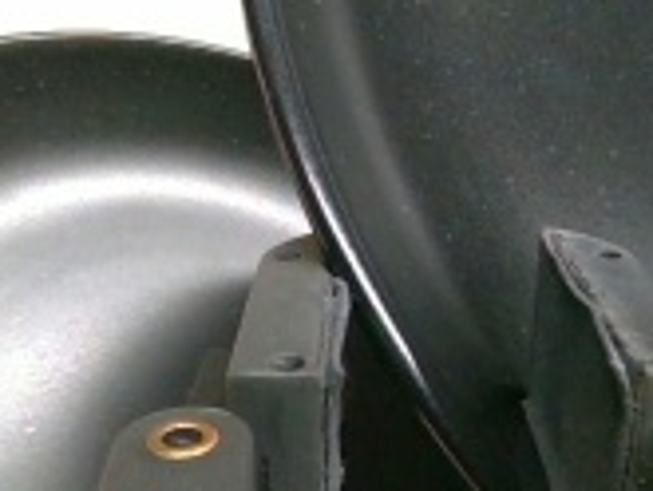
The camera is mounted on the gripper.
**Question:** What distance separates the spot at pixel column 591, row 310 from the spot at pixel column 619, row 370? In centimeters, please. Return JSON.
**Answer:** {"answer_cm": 1.0}

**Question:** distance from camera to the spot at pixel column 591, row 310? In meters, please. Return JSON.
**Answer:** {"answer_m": 0.082}

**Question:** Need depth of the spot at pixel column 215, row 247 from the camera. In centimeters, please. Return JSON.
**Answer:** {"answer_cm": 20.8}

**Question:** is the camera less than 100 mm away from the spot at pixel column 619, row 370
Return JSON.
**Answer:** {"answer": true}

